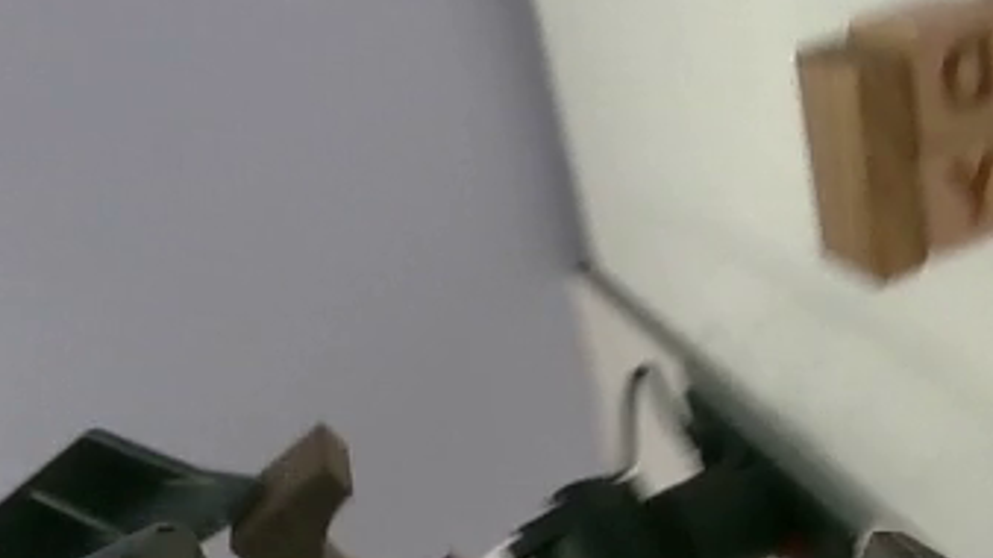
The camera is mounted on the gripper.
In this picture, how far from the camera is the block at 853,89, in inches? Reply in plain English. Seen from the camera, the block at 853,89 lies at a depth of 10.9 in.
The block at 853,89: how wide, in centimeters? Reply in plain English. The block at 853,89 has a width of 2.7 cm.
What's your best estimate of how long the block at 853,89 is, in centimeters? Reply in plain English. At full length, the block at 853,89 measures close to 6.0 cm.
